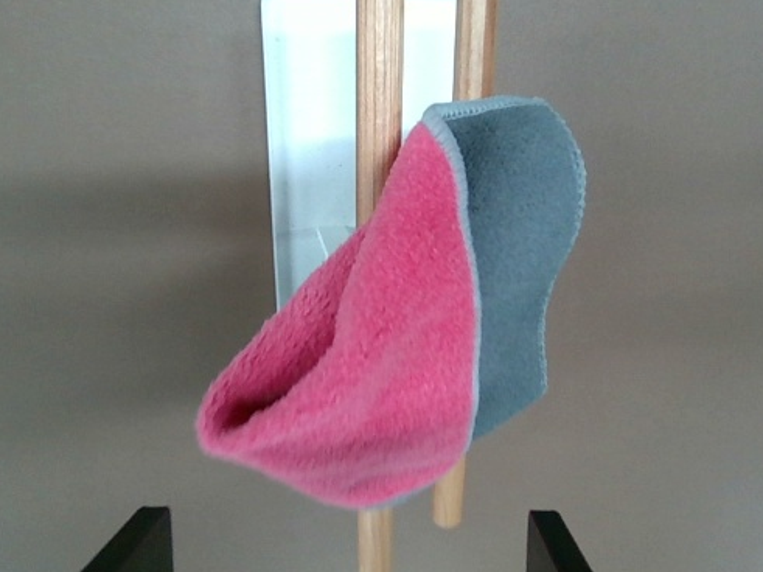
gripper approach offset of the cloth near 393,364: 0.020m
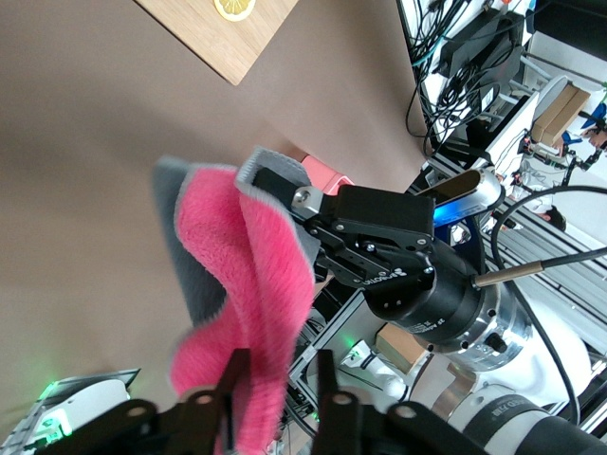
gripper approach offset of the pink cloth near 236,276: 0.020m
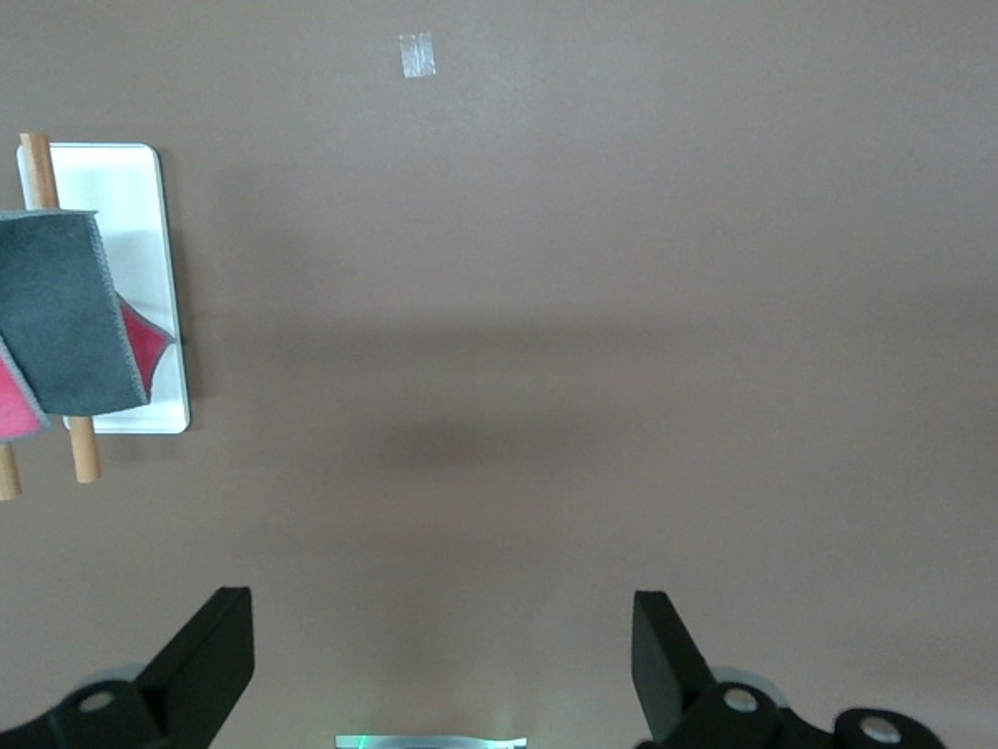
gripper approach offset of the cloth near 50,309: 0.244m
